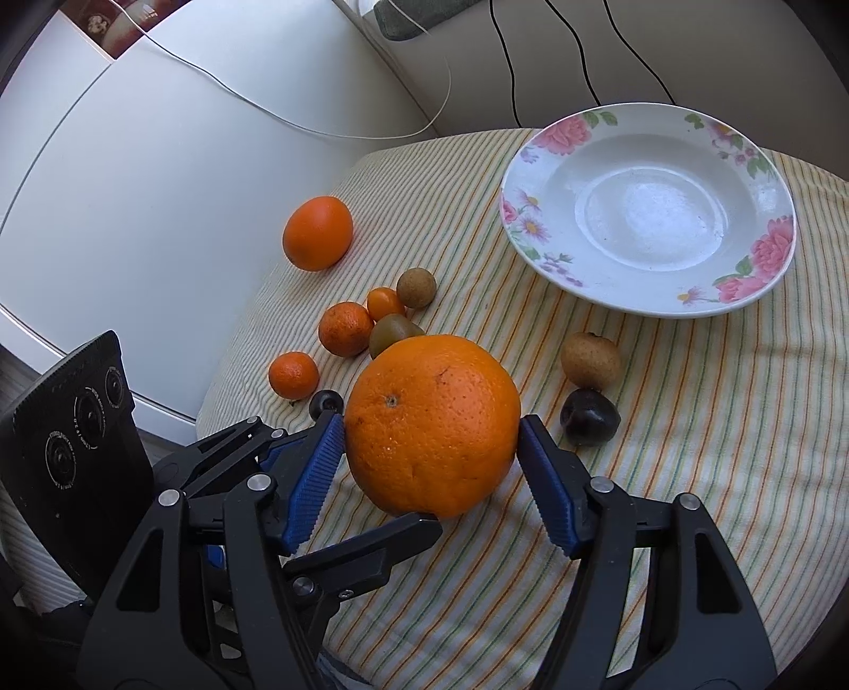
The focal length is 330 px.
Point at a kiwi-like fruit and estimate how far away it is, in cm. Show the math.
Position in the image: (393, 327)
Endpoints: (368, 342), (411, 322)
Size in the image = sqrt((411 - 368)^2 + (342 - 322)^2) = 47 px
True size: about 2.7 cm
Depth = focal length * true size / size in the image = 330 * 2.7 / 47 = 19.0 cm
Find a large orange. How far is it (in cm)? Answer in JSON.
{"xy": [431, 413], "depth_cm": 9.8}
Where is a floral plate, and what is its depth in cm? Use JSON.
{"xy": [650, 209], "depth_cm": 14.7}
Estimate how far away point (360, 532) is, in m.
0.155
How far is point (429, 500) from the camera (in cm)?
9.3
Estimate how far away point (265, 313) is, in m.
0.336
